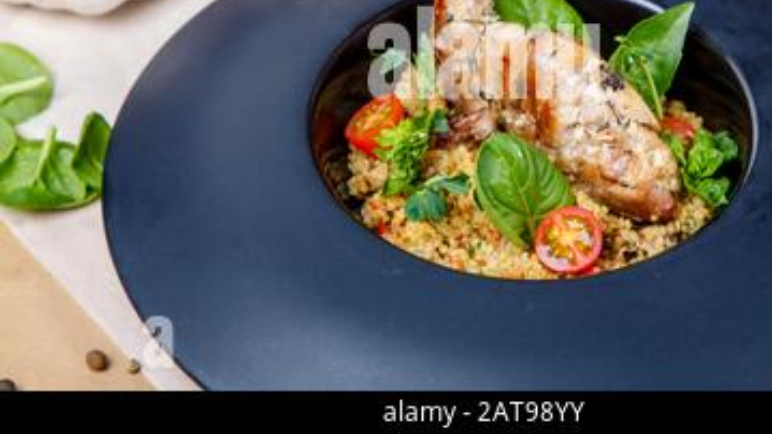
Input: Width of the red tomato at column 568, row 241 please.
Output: 2.3 centimetres.
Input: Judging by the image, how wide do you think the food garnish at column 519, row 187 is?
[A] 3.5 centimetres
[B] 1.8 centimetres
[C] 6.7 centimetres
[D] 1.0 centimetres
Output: A
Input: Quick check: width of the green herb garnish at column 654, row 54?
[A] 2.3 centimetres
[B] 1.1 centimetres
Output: A
